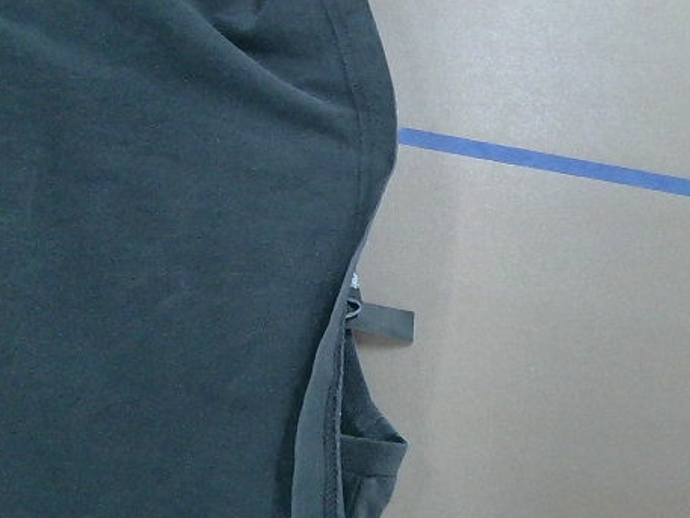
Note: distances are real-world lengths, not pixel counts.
the point at (x=613, y=376) → the point at (x=586, y=29) length:
20 cm
distance from camera to the point at (x=613, y=376):
34 cm
the point at (x=100, y=370) distance to camera:
32 cm
lens-to-point at (x=104, y=70) distance:
37 cm
the point at (x=628, y=185) depth (from camera):
38 cm
depth to the point at (x=586, y=29):
41 cm
the point at (x=642, y=240) depth (from camera):
37 cm
